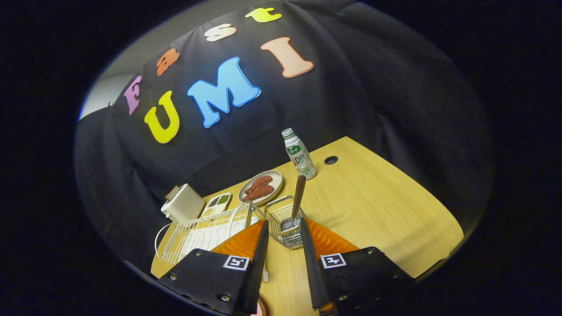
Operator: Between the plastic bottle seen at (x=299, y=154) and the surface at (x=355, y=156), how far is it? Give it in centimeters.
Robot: Roughly 21.4 centimeters
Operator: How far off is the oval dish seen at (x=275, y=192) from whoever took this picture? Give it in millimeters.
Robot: Roughly 467 millimeters
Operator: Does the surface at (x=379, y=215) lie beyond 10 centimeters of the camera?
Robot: Yes
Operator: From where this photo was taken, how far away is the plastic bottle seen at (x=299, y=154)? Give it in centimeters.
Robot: Roughly 42.5 centimeters
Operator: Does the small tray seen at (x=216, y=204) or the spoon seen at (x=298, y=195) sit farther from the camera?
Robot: The small tray
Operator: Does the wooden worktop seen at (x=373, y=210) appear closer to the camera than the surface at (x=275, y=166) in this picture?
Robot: Yes
